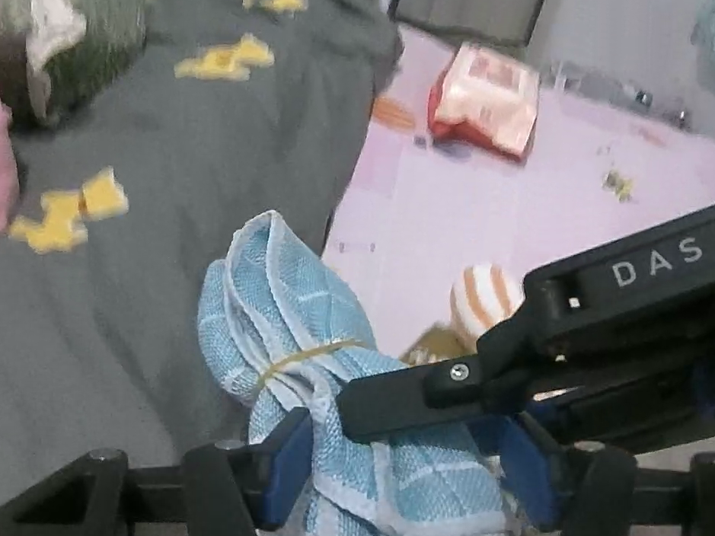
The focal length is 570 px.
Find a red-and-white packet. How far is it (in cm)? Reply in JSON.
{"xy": [484, 95], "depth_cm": 57.0}
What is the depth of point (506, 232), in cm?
49.0
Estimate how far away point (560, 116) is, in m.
0.71
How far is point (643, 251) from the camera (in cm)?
11.0
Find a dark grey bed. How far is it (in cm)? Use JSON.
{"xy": [138, 224], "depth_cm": 28.4}
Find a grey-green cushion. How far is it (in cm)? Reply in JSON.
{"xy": [39, 4], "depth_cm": 32.5}
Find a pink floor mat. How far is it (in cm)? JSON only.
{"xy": [556, 179], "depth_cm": 58.8}
